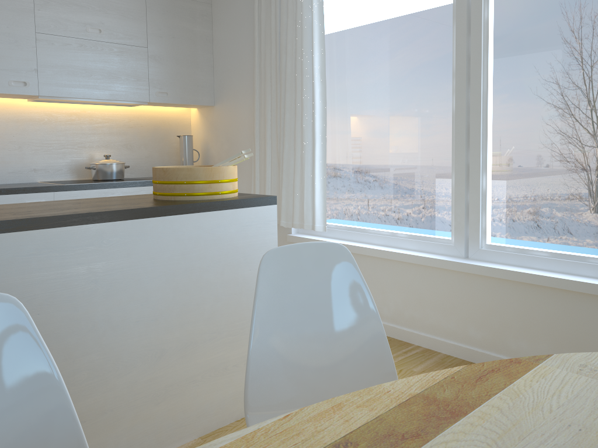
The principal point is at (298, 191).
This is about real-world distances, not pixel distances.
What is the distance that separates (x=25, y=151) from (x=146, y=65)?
1092 mm

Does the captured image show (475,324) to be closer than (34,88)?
Yes

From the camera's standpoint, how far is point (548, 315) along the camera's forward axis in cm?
248

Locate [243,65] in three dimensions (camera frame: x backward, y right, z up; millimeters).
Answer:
(-4092, -437, 997)

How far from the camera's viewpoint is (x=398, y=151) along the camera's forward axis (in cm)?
317

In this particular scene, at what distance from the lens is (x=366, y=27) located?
329 centimetres

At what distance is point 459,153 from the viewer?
2836 millimetres

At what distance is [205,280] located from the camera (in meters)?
2.07

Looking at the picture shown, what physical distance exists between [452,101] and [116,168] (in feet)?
8.27

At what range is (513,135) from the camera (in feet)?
8.68

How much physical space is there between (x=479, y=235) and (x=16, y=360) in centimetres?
236

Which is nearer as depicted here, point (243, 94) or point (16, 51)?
point (16, 51)

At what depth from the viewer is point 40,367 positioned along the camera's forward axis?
3.14ft

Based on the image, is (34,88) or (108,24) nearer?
(34,88)

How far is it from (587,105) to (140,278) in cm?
210

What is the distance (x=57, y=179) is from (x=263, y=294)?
3193mm

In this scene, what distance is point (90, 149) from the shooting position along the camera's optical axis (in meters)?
4.11

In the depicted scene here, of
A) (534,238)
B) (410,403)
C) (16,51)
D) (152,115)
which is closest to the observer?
(410,403)

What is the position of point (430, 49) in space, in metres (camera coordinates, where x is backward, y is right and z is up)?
(-2.97, 0.75, 0.82)

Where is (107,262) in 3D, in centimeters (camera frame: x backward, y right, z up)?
(-179, -67, -25)

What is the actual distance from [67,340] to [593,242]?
2.26 metres

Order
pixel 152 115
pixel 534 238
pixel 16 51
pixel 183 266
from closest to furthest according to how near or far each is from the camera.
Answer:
pixel 183 266 < pixel 534 238 < pixel 16 51 < pixel 152 115

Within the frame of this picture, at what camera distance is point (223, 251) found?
213cm
